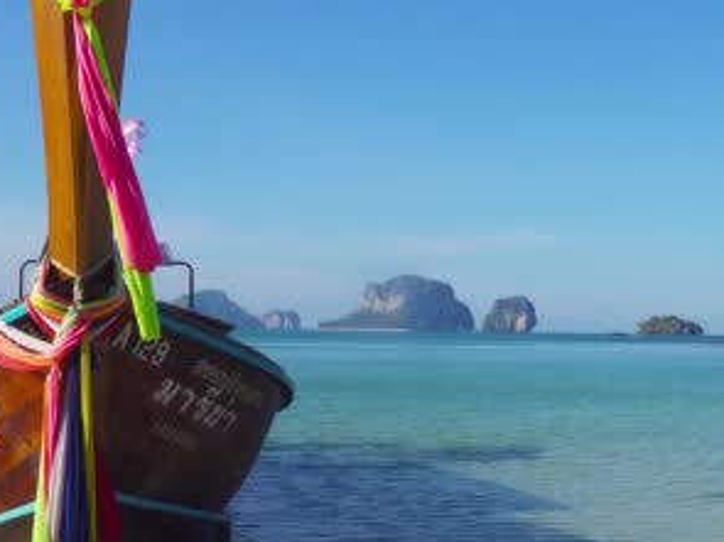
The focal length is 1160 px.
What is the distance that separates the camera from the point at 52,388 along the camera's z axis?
5833 mm

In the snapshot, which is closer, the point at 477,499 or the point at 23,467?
the point at 23,467

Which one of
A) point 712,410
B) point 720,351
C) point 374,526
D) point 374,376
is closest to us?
point 374,526

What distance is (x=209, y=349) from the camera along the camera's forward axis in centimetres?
701

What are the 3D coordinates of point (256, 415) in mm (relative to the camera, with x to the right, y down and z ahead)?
(-689, 961, 7915)

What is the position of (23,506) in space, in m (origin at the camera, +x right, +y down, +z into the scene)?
(-1.89, 1.33, 6.91)

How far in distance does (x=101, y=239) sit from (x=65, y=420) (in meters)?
0.89

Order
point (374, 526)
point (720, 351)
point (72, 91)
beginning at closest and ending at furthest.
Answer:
1. point (72, 91)
2. point (374, 526)
3. point (720, 351)

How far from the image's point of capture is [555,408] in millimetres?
23262

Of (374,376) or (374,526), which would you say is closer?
(374,526)

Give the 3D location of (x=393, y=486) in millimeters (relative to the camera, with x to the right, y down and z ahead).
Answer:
(338, 2230, 12126)

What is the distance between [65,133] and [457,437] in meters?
12.7

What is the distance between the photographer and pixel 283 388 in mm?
8290

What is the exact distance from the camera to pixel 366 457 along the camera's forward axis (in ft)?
48.6

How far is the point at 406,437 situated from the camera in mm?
17315

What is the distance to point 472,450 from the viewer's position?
1545 centimetres

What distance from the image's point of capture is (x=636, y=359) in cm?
5906

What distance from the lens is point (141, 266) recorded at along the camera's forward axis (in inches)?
197

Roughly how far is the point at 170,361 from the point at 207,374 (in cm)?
39

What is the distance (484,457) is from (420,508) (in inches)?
160

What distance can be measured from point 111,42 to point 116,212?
743 mm

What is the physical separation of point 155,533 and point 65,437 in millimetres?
1741

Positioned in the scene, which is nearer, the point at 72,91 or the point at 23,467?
the point at 72,91
